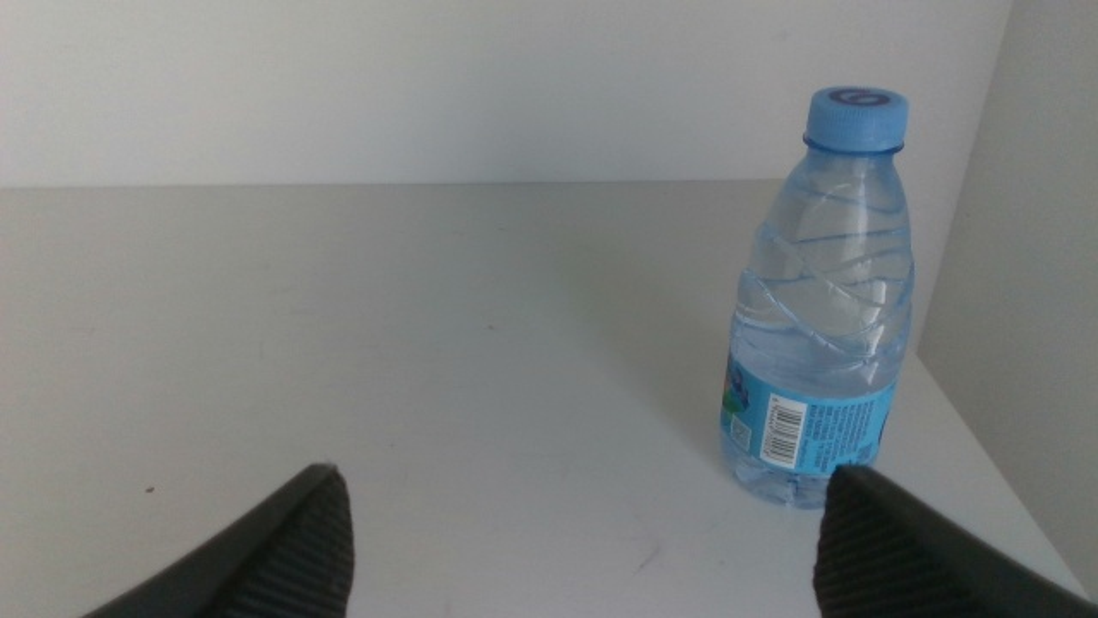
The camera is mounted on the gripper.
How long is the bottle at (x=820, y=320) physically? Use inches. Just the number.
6.4
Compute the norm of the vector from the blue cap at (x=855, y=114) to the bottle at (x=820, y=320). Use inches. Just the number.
2.8
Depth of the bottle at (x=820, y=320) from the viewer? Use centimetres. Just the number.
27.2
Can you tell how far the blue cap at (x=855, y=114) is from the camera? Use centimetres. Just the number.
24.4
